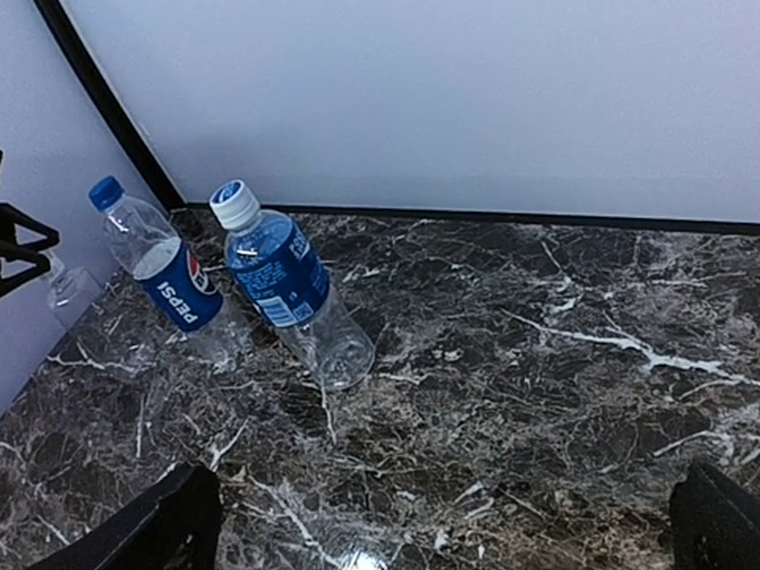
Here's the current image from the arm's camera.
1. Along the line the hand is pointing, how far ahead of the fingertips does the blue-labelled bottle @ <280, 273> lie? Tell me briefly.
The axial distance from the jaws to the blue-labelled bottle @ <280, 273> is 10.5 in.
2. Along the line the hand is pointing, how far ahead of the fingertips does the blue cap @ <105, 195> lie? Tell me briefly.
The axial distance from the jaws to the blue cap @ <105, 195> is 12.5 in.
3. Compared with the jaws, is the blue cap @ <105, 195> on the left or the right? Tell me briefly.
In the photo, the blue cap @ <105, 195> is found to the left of the gripper.
4. Left or right of the gripper: the blue-labelled bottle @ <280, 273>? Tell me briefly.
Compared with the jaws, the blue-labelled bottle @ <280, 273> is off to the left.
